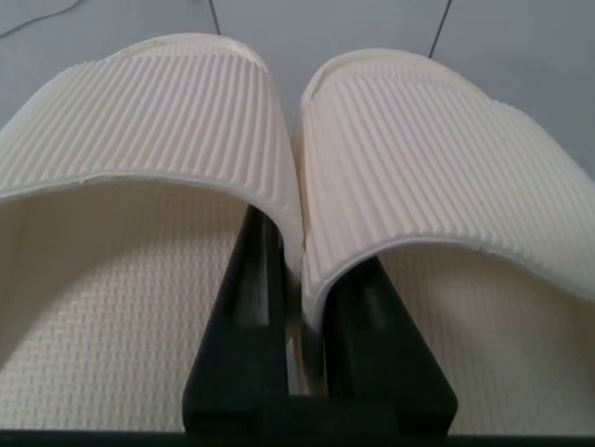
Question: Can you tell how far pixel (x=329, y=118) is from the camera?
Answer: approximately 12.8 cm

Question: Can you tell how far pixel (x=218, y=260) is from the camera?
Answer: approximately 12.6 cm

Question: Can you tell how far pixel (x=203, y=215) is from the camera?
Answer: approximately 13.1 cm

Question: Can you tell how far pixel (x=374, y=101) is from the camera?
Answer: approximately 12.9 cm

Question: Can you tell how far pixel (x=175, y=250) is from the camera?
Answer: approximately 12.5 cm

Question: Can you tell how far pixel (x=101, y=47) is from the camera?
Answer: approximately 84.6 cm

